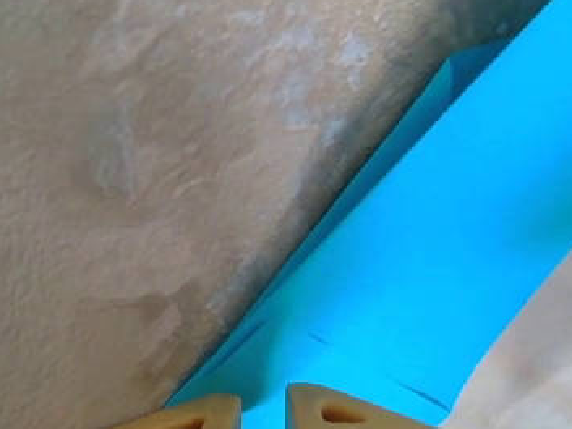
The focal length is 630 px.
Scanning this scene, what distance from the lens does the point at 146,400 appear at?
81 millimetres

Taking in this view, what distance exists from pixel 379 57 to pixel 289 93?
16 mm

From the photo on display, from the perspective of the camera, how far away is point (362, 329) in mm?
110

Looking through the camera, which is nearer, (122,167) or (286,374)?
(122,167)

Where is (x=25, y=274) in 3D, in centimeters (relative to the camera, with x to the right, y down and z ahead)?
(-2.5, 0.6, 6.0)

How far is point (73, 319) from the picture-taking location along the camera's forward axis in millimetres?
67

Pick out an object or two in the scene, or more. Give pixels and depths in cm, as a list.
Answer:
- sheet (516,203): 13.1 cm

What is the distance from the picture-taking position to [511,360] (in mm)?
181

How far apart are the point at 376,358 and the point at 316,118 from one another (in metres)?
0.06

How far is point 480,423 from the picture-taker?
186mm

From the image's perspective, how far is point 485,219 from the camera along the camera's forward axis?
0.12m

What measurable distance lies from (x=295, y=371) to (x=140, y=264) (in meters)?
0.04

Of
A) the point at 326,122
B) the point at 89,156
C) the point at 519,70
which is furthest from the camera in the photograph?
the point at 519,70

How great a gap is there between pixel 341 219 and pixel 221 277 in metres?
0.02

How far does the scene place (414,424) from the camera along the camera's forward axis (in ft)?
0.26

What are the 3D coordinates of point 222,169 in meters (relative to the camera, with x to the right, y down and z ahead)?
(-0.007, -0.005, 0.072)

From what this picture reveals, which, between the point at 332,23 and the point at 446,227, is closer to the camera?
the point at 332,23

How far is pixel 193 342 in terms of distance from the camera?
8.2 centimetres
